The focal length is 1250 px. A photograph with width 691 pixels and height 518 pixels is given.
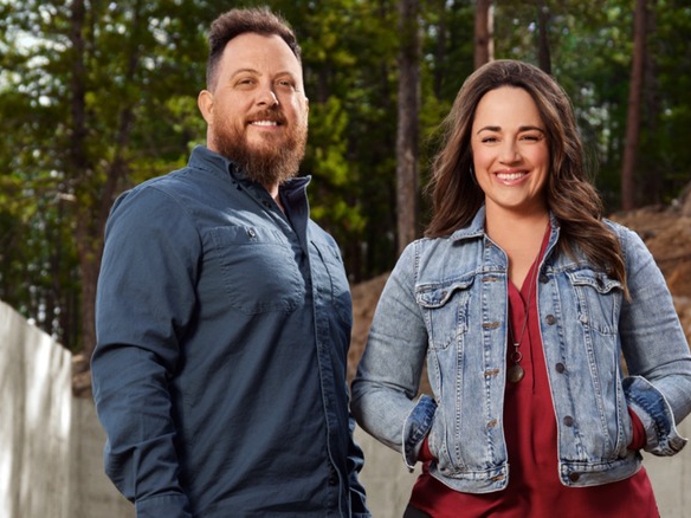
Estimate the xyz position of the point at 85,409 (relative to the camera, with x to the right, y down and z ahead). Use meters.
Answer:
(-2.76, 1.60, 13.39)

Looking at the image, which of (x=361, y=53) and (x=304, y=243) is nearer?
(x=304, y=243)

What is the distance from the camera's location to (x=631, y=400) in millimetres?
3169

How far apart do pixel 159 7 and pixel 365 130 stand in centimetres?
632

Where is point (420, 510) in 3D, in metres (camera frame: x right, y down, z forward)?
(0.20, 0.66, 3.28)

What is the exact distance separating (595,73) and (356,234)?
8.25 meters

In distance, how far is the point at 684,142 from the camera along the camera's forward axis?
2607cm

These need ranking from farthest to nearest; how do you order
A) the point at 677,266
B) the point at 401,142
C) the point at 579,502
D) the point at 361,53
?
the point at 361,53 > the point at 401,142 > the point at 677,266 > the point at 579,502

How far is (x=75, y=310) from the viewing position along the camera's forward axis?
43.6 m

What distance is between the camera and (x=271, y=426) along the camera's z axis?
10.9 ft

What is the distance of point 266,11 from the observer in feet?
12.6

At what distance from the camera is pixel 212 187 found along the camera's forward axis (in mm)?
3586

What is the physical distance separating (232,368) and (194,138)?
1986 centimetres

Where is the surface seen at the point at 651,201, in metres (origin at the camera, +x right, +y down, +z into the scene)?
(6.41, -1.20, 26.11)

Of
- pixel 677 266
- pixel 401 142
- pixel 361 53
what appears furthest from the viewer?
pixel 361 53

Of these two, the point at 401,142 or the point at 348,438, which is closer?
the point at 348,438

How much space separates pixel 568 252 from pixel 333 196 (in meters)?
18.2

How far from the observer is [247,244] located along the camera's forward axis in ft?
11.2

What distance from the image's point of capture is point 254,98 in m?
3.65

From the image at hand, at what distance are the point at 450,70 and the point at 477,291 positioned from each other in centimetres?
2399

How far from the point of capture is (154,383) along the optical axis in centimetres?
312

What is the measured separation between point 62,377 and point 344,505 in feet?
25.7
